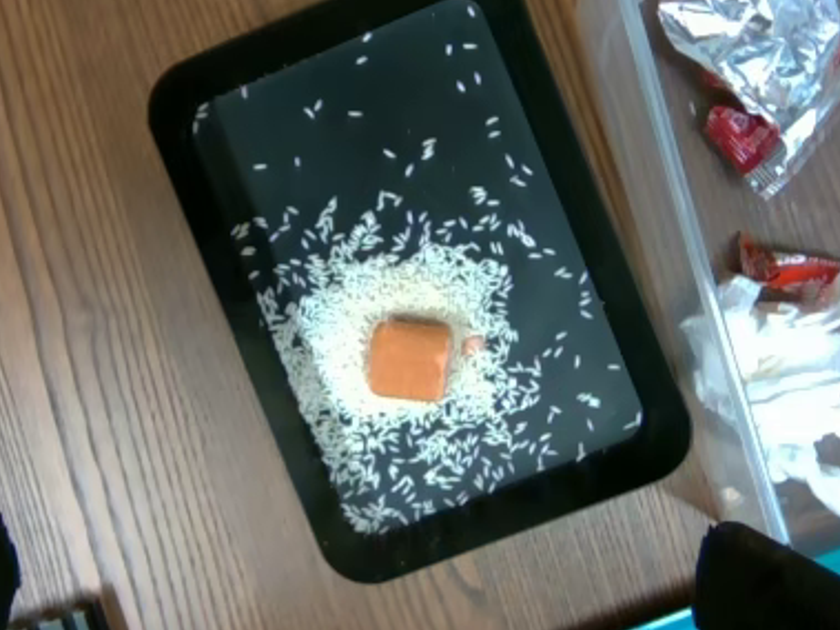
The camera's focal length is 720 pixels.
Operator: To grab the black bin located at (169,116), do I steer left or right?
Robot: Left.
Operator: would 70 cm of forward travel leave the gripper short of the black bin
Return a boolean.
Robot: False
